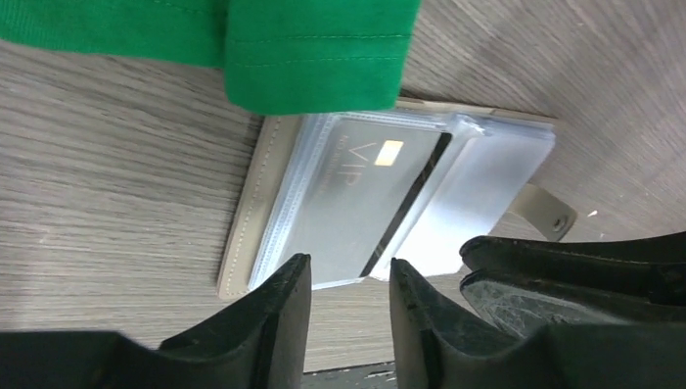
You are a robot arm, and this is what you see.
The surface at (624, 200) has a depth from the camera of 0.335m.
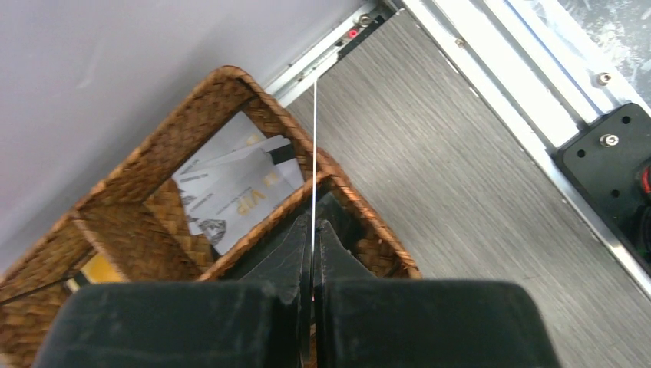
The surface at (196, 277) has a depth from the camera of 0.283m.
